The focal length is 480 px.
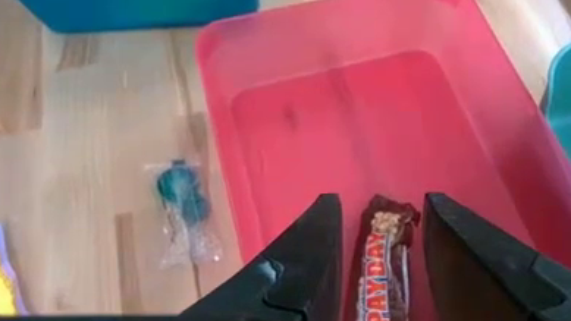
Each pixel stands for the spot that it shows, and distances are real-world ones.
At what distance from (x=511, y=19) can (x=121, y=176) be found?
328mm

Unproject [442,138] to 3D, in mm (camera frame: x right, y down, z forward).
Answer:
(113, -16, 332)

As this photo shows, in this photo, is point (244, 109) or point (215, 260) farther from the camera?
point (244, 109)

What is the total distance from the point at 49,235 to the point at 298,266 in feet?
0.96

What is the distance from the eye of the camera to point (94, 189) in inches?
13.21

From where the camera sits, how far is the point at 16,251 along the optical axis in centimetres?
32.0

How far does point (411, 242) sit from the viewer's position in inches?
11.31

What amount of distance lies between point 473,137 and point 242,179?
16.5 cm

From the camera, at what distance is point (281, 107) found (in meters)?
0.35

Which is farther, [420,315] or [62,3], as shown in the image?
[62,3]

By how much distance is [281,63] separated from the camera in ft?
1.14

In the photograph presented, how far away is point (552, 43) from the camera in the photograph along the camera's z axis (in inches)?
14.29

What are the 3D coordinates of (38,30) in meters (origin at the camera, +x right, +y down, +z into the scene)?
(-0.193, -0.104, 0.401)

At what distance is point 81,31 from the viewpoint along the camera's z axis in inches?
15.50

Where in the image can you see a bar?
(377,288)

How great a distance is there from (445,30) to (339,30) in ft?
0.27

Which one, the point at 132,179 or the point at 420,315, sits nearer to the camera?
the point at 420,315

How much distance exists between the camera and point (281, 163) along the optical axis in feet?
1.09
